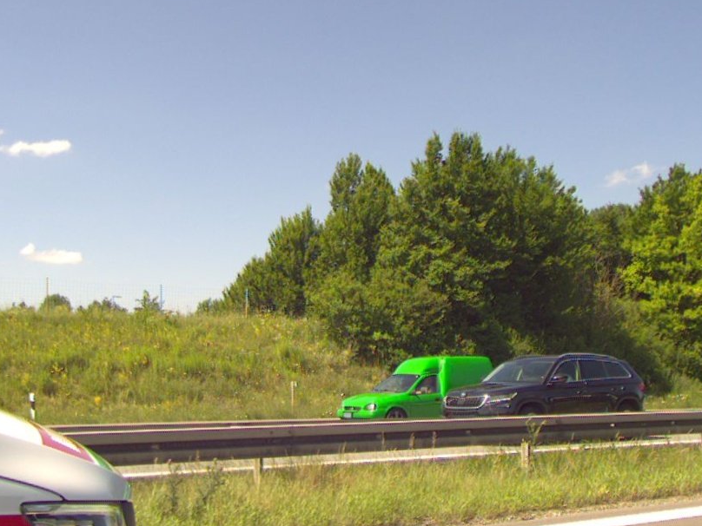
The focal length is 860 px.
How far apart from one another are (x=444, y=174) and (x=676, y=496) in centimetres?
3672

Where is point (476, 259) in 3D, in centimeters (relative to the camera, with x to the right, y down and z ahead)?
(644, -7, 4410)

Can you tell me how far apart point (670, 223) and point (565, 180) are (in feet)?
47.0

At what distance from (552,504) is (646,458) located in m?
2.84

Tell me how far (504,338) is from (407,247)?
6403mm

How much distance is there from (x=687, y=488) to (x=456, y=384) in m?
11.4

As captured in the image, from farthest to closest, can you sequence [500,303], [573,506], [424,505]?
[500,303] → [573,506] → [424,505]

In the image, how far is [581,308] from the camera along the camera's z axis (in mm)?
51068

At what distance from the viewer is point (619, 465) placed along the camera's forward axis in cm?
1012

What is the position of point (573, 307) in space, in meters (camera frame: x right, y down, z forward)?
(11.65, 2.35, 46.23)

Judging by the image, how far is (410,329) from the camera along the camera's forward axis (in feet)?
133

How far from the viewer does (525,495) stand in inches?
344

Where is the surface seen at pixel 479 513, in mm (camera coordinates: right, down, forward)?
(1251, 2263, 8078)

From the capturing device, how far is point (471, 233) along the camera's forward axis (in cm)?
4436

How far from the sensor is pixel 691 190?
5634 centimetres

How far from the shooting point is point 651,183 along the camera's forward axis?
60081 millimetres

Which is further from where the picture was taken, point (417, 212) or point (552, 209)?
point (417, 212)

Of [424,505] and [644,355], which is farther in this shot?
[644,355]

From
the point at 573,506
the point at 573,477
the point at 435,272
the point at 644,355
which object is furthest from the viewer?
the point at 644,355

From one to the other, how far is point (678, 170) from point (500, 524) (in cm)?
5485

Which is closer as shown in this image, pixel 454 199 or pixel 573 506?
pixel 573 506

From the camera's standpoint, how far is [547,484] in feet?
29.5

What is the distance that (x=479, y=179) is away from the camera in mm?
45117
